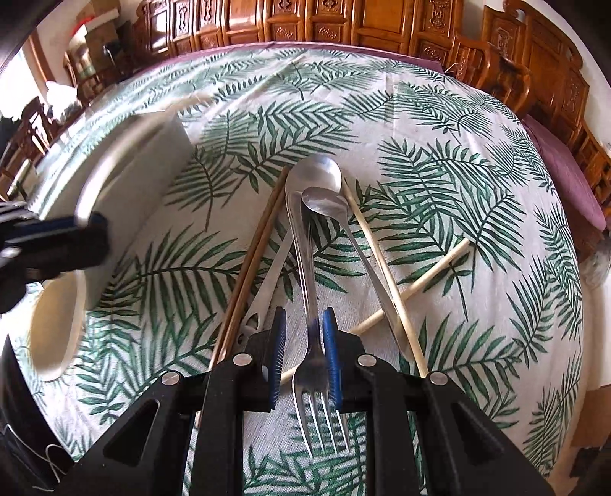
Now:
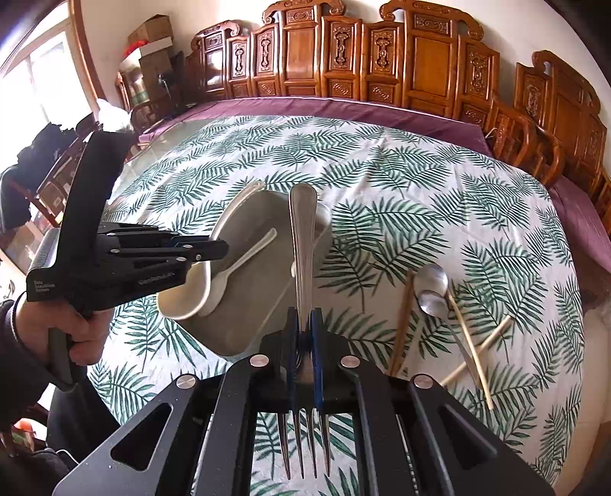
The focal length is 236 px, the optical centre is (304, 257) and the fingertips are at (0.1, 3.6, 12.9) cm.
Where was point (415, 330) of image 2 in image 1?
[278, 252]
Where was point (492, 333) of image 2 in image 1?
[435, 264]
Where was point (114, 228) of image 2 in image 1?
out of view
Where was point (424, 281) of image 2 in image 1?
[301, 178]
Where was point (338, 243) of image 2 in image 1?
[201, 153]
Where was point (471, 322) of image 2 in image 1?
[390, 243]
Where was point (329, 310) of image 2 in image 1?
[167, 231]
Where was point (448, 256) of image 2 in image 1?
[354, 153]
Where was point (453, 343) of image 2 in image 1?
[352, 276]
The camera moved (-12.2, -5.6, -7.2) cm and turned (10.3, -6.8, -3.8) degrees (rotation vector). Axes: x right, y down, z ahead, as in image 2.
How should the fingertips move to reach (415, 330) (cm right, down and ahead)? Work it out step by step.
Match in image 1: (278, 252)
Lens distortion: too large to triangulate
Estimated depth ≈ 23.3 cm
Right of the camera ≈ 12.4 cm
Down from the camera ≈ 8.1 cm
From the fingertips = (right, down, depth) - fingertips = (12.4, 8.1, 23.3) - (0.1, 3.6, 12.9) = (12.3, 4.5, 10.4) cm
Between the fingers? no
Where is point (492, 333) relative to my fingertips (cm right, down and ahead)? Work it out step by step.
Match in image 1: (435, 264)
Lens distortion: too large to triangulate
Estimated depth ≈ 20.7 cm
Right of the camera ≈ 23.0 cm
Down from the camera ≈ 9.3 cm
From the fingertips = (right, down, depth) - fingertips = (23.0, 9.3, 20.7) - (0.1, 3.6, 12.9) = (22.9, 5.7, 7.8) cm
Between the fingers? no
